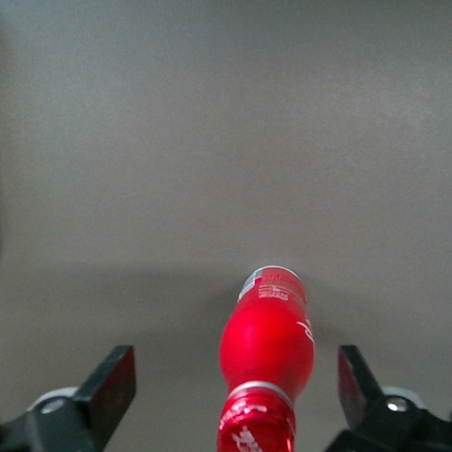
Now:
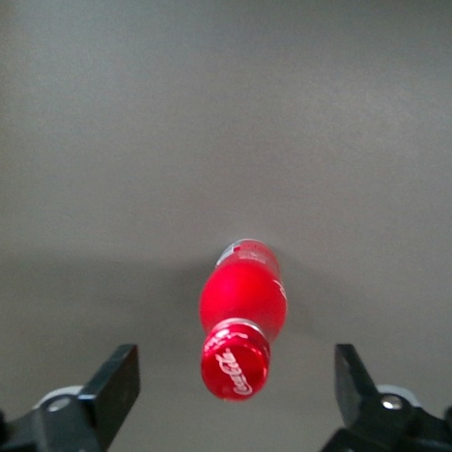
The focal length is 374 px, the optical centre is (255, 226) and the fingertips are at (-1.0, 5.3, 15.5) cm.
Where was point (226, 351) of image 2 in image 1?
[243, 429]
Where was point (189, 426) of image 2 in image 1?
out of view
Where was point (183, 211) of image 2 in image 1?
[199, 243]
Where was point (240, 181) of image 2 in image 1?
[256, 204]
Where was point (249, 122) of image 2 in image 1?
[258, 141]
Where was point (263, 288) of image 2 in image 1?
[285, 335]
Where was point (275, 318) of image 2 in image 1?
[301, 369]
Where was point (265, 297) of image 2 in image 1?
[287, 348]
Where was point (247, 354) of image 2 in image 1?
[267, 430]
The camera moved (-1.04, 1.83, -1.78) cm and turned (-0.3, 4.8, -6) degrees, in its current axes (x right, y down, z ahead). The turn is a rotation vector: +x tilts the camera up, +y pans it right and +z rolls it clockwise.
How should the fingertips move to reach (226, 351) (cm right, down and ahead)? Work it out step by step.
Same point in image 1: (243, 429)
Lens distortion: small
Corrected for the turn = (243, 429) rotated by (0.3, -4.8, 6) degrees = (190, 424)
Parallax in y = 424 - 351 = 73 px
Pixels from centre = 424 - 226 = 198 px
Depth = (focal length * move down - pixels from centre * move ahead) / parallax = (374 * 1.83 - 198 * (-1.78)) / 73 = (684.42 - (-352.44)) / 73 = 1036.86 / 73 = 14.2 cm
Right of the camera = (x - centre x) * depth / focal length = (226 - 255) * 14.2 / 374 = -1.1 cm
Down from the camera = (y - centre y) * depth / focal length = (351 - 226) * 14.2 / 374 = 4.7 cm
From the fingertips = (right, down, depth) - fingertips = (-1.1, 4.7, 14.2) - (-1.0, 5.3, 15.5) = (-0.1, -0.6, -1.3) cm
Between the fingers? yes
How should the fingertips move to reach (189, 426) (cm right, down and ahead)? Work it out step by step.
Same point in image 1: out of view, so can't triangulate
Depth ~ 33.3 cm
Right of the camera ~ -5.9 cm
Down from the camera ~ 18.0 cm
From the fingertips = (right, down, depth) - fingertips = (-5.9, 18.0, 33.3) - (-1.0, 5.3, 15.5) = (-4.9, 12.7, 17.8) cm
Between the fingers? no
